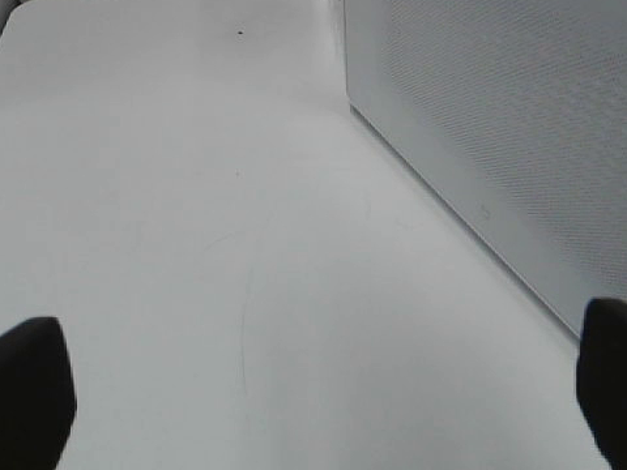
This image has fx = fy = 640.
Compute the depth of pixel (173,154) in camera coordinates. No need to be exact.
527 mm
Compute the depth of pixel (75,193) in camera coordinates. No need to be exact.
506 mm
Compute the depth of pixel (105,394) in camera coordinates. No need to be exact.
394 mm
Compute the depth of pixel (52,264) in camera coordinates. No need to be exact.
462 mm
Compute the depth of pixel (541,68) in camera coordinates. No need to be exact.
318 mm
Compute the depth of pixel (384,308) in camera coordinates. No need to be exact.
416 mm
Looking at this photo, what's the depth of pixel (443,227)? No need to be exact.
456 mm
